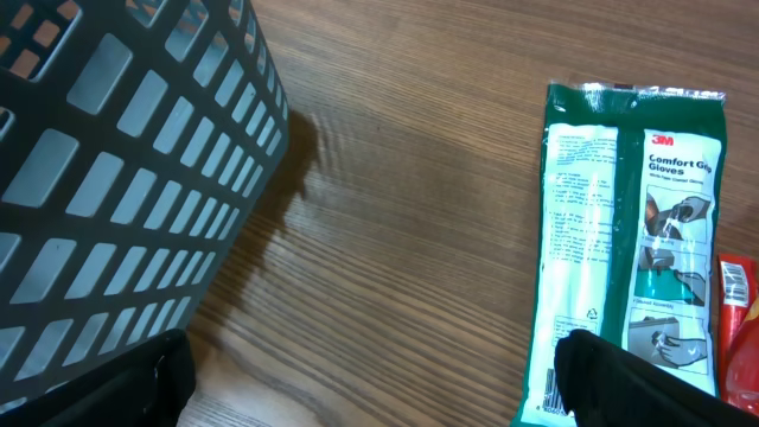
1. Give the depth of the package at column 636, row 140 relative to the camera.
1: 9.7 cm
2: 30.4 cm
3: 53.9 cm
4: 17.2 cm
2
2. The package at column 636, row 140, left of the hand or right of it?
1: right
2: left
1
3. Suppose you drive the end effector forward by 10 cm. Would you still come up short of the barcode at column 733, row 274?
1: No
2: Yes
2
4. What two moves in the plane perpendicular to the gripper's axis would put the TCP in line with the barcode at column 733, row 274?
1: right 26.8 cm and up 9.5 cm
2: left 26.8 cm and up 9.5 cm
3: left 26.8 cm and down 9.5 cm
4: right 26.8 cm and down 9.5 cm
4
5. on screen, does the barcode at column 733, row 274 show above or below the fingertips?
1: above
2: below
1
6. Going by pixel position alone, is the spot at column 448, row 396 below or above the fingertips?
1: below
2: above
1
